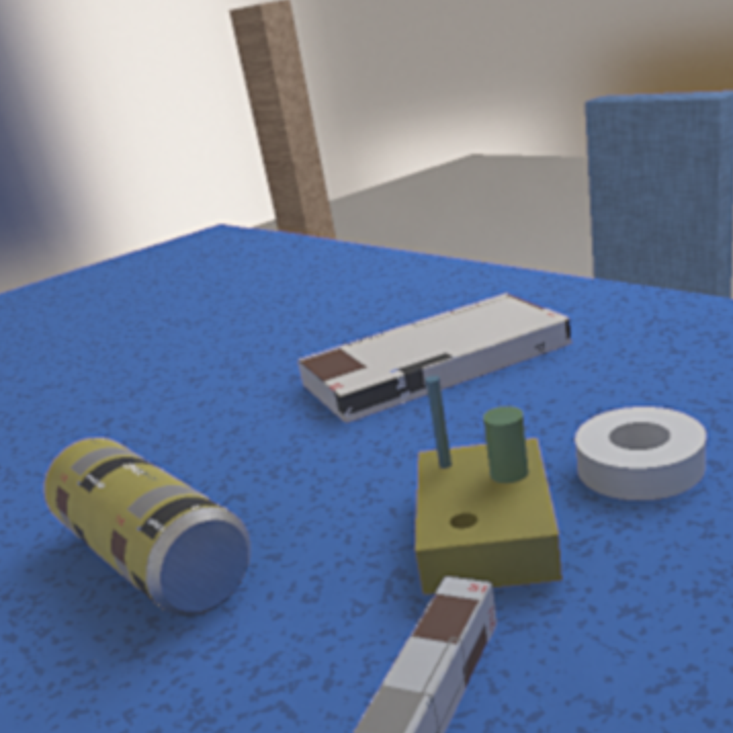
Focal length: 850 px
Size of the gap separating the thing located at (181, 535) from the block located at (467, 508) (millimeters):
80
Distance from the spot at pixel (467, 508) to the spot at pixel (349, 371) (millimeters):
212
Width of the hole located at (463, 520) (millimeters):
13
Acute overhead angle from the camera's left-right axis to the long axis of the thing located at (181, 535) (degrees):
51
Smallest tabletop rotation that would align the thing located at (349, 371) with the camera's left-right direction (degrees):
24
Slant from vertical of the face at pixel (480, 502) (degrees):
89
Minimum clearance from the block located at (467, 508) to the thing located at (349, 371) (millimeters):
111
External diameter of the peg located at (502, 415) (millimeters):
19
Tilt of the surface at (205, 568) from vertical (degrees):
0
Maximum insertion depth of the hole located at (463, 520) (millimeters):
6
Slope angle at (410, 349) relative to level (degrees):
0
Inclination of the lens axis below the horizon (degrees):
22
